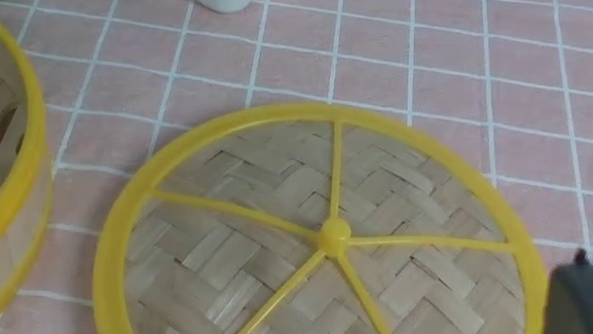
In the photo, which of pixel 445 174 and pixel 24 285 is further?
pixel 445 174

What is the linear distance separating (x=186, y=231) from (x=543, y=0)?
0.324 meters

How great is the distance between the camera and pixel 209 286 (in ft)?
1.435

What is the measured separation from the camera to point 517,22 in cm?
62.7

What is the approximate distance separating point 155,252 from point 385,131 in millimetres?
151

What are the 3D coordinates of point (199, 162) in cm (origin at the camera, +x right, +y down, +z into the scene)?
(-5.1, -0.2, 49.2)

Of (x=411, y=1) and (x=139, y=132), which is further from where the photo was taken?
(x=411, y=1)

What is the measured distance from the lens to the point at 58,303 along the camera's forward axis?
454 mm

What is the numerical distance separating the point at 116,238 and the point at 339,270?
11.2cm

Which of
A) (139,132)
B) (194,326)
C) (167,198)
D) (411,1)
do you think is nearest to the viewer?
(194,326)

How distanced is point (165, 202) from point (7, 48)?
0.377ft

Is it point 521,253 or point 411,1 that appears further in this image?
point 411,1

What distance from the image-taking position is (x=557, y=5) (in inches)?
25.24

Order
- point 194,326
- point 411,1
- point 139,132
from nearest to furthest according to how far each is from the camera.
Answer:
point 194,326
point 139,132
point 411,1

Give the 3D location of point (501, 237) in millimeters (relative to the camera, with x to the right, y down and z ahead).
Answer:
(104, 36, 486)

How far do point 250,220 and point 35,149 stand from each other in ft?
0.357

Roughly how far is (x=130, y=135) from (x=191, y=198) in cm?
7.8

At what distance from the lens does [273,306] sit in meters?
0.429

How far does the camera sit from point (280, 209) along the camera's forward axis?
46.2cm

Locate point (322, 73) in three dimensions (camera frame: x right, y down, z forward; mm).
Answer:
(16, -58, 576)

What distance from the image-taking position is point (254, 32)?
1.950 ft

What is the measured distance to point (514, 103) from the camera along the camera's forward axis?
0.577 meters

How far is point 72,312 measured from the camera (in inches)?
17.78
